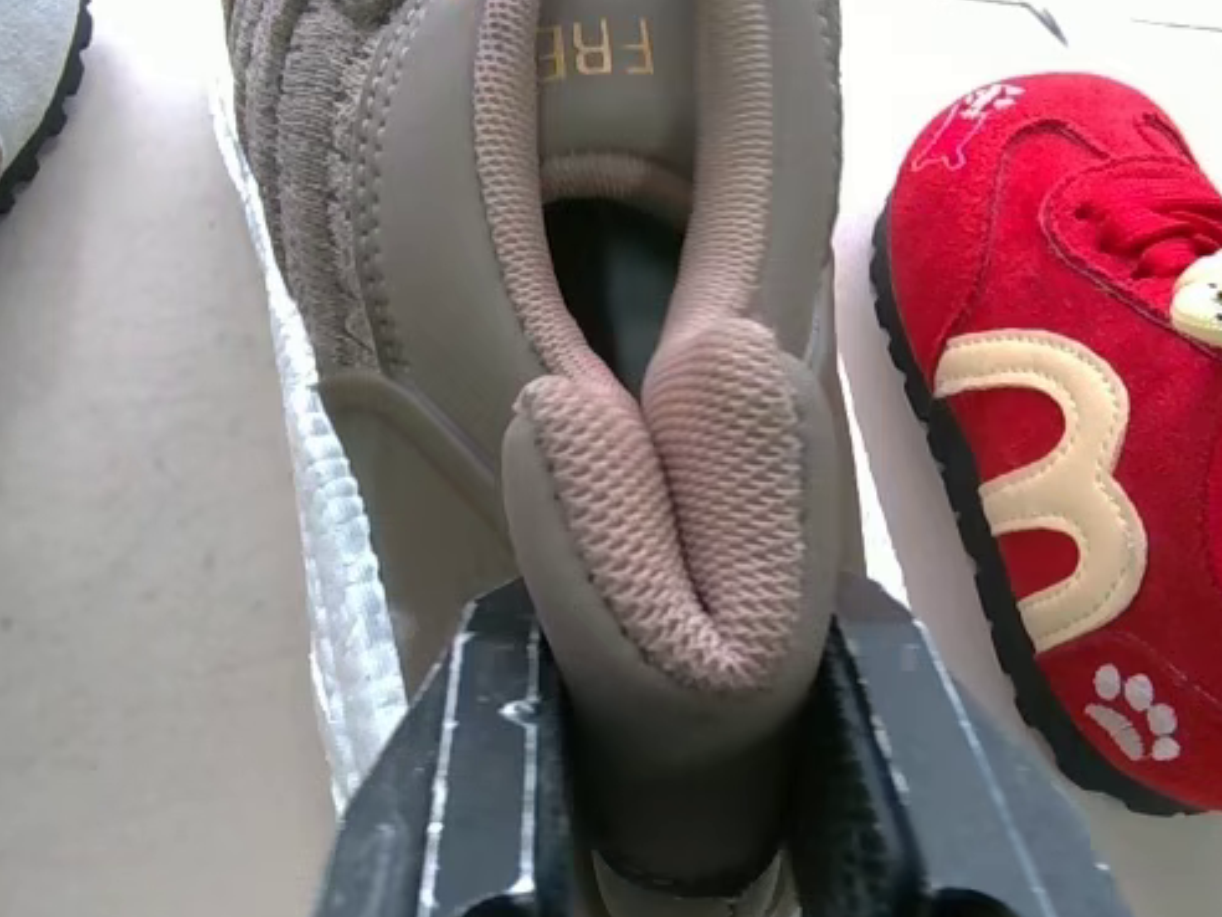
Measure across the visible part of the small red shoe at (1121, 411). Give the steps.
True span ≈ 15.0 cm
Opposite edges: (1121, 85), (1121, 798)
Span in pixels = 798 - 85 = 713 px
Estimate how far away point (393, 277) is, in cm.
8.9
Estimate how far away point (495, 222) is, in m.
0.081
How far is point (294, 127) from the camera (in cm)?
10.4
